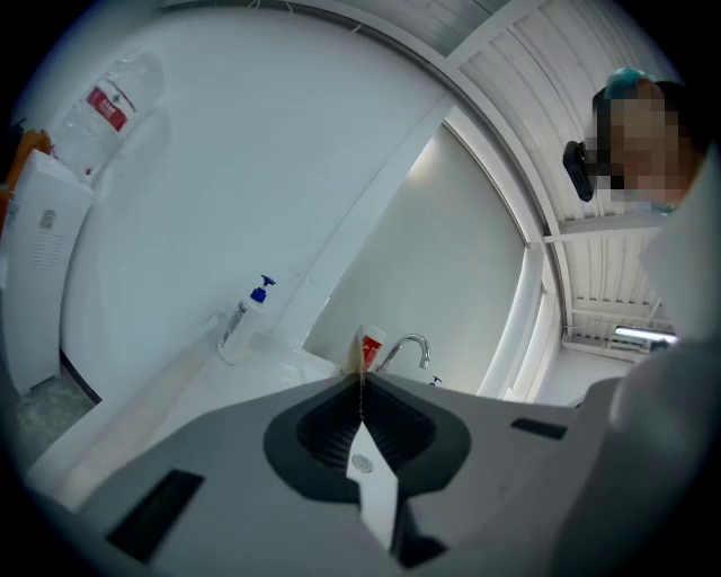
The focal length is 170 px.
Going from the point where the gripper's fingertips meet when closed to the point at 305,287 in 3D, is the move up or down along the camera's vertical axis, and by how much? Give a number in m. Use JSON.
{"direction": "up", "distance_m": 0.056}

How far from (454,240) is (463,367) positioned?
0.900 meters

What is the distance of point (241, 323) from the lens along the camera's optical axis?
296mm

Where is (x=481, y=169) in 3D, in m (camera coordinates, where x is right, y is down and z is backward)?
(1.060, -1.041, -1.113)

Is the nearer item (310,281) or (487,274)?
(310,281)

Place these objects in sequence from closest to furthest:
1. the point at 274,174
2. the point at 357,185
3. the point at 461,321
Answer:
the point at 274,174, the point at 357,185, the point at 461,321

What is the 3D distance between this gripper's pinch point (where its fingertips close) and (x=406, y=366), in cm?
83.7

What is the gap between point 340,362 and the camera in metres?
0.685

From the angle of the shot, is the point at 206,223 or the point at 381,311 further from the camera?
the point at 381,311

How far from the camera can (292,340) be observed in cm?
46.7

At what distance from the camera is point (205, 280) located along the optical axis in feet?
1.209

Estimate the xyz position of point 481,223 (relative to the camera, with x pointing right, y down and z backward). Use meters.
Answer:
(0.919, -0.493, -1.079)

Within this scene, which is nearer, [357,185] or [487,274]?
[357,185]

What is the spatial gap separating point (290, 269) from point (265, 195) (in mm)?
232

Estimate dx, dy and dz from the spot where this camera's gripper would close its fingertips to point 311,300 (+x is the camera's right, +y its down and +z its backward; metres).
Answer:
(-0.149, -0.020, -0.376)

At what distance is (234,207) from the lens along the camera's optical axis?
0.388 metres

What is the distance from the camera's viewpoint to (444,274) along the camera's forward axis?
0.911m

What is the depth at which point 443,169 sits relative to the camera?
904 millimetres

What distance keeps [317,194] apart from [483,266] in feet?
4.037

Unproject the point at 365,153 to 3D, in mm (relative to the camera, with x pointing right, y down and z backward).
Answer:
(21, -495, -526)

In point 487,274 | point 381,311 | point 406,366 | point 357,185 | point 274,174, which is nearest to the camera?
point 274,174

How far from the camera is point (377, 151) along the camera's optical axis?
54.4 centimetres

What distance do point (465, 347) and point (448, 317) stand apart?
1.115 ft

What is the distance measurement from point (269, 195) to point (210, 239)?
209mm

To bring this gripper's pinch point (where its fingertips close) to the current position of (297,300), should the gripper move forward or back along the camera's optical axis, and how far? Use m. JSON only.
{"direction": "forward", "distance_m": 0.361}

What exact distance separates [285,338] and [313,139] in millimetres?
654

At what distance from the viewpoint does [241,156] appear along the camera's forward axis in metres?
0.376
